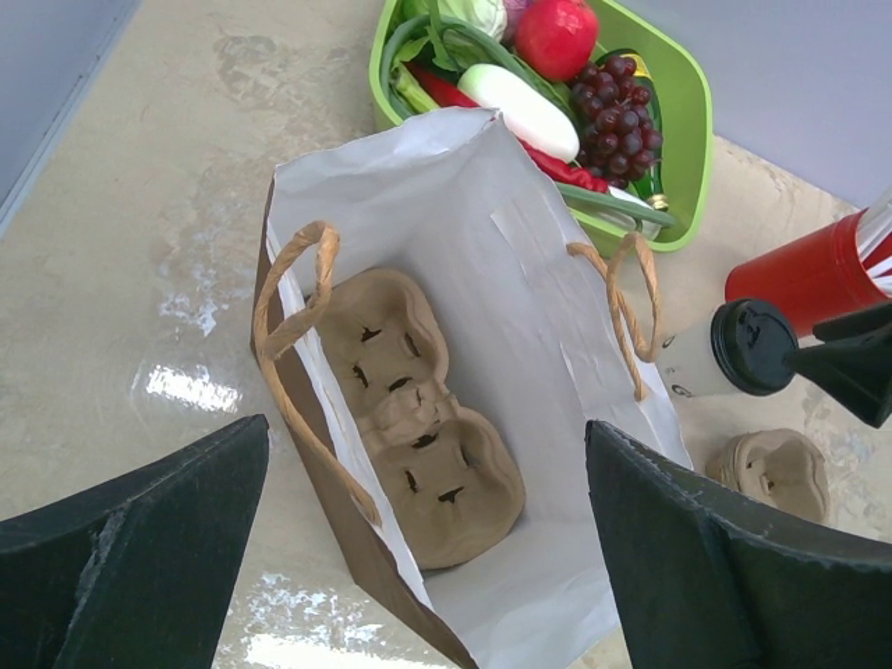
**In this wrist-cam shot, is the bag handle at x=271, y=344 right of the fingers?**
no

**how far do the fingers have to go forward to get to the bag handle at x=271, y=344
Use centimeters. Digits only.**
1.0

